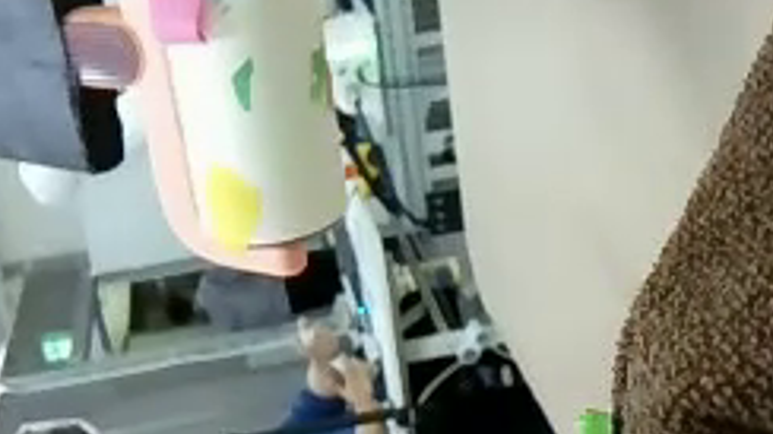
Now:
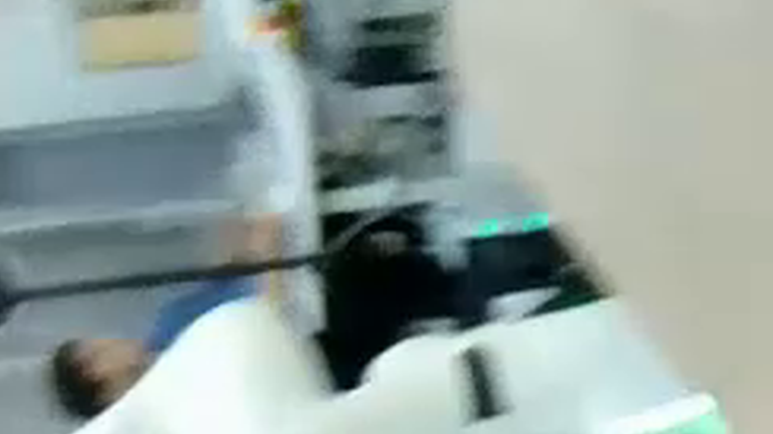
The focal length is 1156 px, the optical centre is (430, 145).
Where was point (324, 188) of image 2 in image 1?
[407, 337]
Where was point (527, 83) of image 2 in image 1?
[528, 305]
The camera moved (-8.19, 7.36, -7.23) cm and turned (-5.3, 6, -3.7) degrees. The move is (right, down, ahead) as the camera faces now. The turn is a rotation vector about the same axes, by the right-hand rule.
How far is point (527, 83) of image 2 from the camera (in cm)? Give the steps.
In image 1: (528, 305)
Lens distortion: small
Without the rotation = (528, 305) rotated by (5.3, -6, 3.7) degrees = (399, 199)
Shift in x = 399 - 527 = -128 px
Pixels from centre = 399 - 430 = -31 px
Depth = (focal length * move right - pixels from centre * move ahead) / shift = (1156 * (-8.19) - (-31) * (-7.23)) / (-128) = (-9467.64 - 224.13) / (-128) = -9691.77 / (-128) = 75.7 cm
